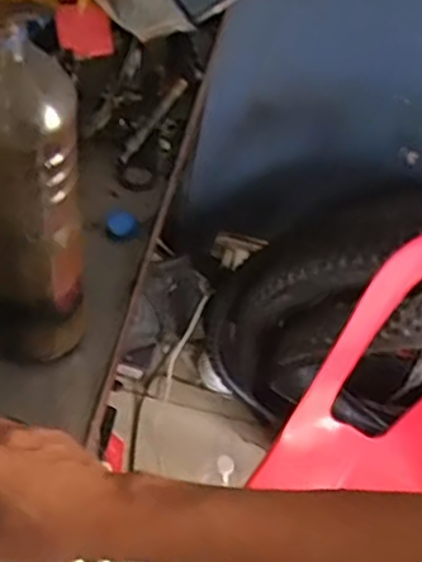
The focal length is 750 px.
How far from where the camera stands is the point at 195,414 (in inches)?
61.34

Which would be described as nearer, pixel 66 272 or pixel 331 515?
pixel 331 515

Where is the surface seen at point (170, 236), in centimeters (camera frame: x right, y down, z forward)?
(-8.0, -8.4, 145.7)

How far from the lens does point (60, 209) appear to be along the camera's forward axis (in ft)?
1.746

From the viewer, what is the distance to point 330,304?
1.209 m

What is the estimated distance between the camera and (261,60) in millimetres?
1173

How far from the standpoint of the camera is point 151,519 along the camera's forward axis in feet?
1.414

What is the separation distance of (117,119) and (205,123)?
18.53 inches

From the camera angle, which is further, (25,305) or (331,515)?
(25,305)

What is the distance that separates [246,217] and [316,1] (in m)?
0.432

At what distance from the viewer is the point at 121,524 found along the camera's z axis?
0.430 m

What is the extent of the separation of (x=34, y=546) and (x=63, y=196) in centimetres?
23.6

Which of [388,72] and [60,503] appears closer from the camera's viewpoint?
[60,503]

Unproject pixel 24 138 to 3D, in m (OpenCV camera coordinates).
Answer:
(-0.117, -0.089, 0.471)

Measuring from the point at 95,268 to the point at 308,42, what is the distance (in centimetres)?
59.9

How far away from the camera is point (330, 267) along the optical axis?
117.0cm

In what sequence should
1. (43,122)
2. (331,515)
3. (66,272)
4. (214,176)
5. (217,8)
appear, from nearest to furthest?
(331,515), (43,122), (66,272), (217,8), (214,176)

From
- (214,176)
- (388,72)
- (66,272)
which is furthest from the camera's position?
(214,176)

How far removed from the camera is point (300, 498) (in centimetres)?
43.7

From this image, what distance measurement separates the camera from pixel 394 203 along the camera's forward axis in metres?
1.278

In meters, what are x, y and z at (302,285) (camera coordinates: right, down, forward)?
(0.140, 0.009, 1.209)

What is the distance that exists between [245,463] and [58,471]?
3.653 ft

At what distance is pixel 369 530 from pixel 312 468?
0.652 m
